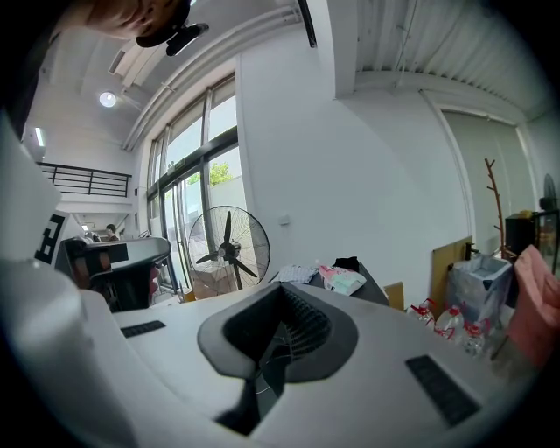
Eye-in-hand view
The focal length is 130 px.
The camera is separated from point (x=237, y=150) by two hundred eight centimetres.
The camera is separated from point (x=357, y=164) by one hundred eighteen centimetres.
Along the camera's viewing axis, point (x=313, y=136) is one hundred twenty-nine centimetres out.
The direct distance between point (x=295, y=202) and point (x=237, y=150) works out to one hundred fifty-four centimetres.
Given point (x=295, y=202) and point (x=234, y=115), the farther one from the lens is point (x=234, y=115).
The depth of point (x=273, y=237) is one hundred forty-nine centimetres.
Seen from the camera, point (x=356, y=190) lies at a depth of one hundred twenty centimetres.
